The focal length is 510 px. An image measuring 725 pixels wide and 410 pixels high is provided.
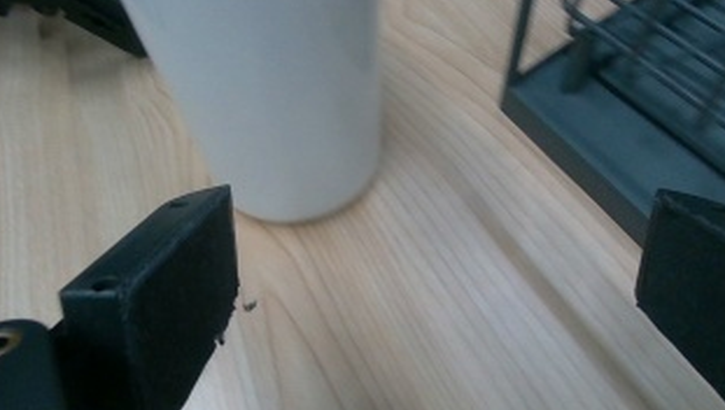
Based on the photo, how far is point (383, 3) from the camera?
0.271 meters

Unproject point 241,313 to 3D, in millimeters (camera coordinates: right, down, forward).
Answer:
(-39, 35, 166)

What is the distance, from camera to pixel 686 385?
5.63 inches

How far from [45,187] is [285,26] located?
0.460 ft

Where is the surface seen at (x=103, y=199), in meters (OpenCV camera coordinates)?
(-0.099, -0.002, 0.199)

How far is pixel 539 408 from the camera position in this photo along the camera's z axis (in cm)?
14.2

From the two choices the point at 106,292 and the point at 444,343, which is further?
the point at 444,343

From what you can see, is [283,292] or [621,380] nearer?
[621,380]

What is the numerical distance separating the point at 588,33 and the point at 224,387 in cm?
17.0

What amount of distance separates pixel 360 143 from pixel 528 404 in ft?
0.312

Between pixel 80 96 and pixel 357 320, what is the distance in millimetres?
172

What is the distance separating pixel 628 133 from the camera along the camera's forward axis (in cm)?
17.8

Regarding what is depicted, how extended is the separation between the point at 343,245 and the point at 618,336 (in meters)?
0.093

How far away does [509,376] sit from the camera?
0.487 ft

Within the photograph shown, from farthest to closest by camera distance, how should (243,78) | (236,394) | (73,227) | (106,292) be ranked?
(73,227)
(236,394)
(243,78)
(106,292)

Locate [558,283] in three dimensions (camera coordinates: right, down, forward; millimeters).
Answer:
(65, 26, 165)

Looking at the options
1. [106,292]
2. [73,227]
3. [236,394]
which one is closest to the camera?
[106,292]

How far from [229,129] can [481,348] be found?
0.099 m

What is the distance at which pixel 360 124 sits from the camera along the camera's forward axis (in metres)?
0.163

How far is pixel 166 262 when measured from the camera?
0.234 ft

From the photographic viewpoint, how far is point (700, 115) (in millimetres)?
169

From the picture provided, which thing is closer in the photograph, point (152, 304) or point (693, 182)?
point (152, 304)

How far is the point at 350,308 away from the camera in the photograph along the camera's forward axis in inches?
6.48
